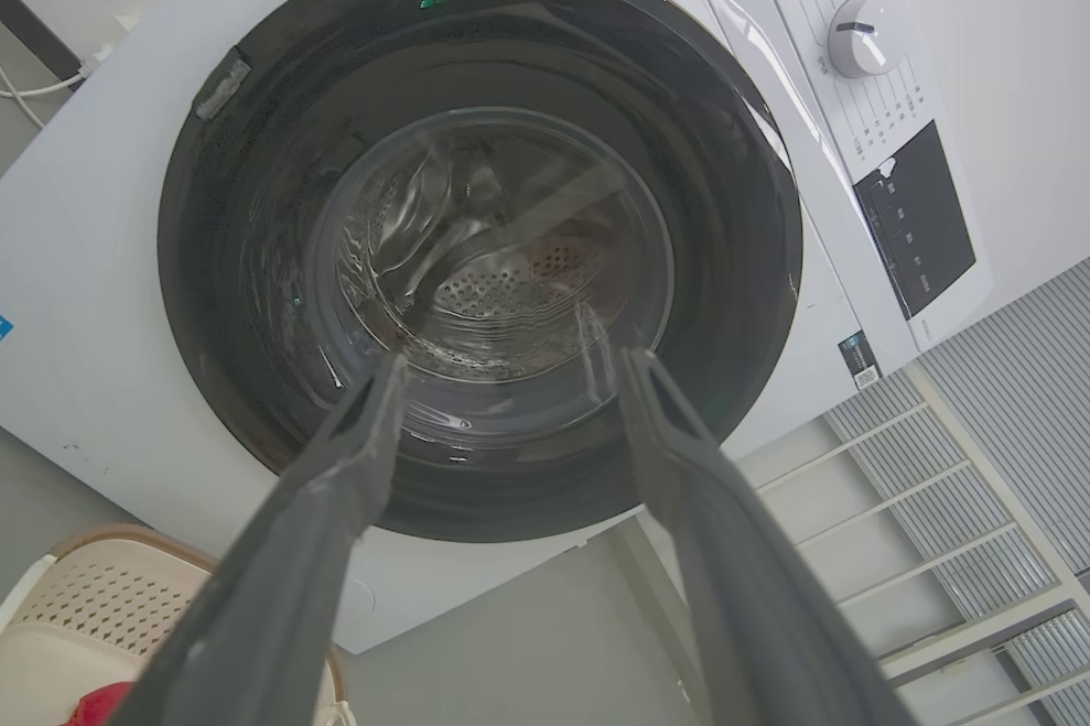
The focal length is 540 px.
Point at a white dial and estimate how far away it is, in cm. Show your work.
Location: (871, 30)
Edges: (828, 39), (912, 29)
Span in the image = sqrt((912 - 828)^2 + (39 - 29)^2) = 85 px
Real span ≈ 6.1 cm
Distance from the camera = focal length * real span / span in the image = 540 * 6.1 / 85 = 38.8 cm
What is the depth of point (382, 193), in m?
0.454
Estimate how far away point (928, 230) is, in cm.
46.1
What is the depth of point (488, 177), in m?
0.457
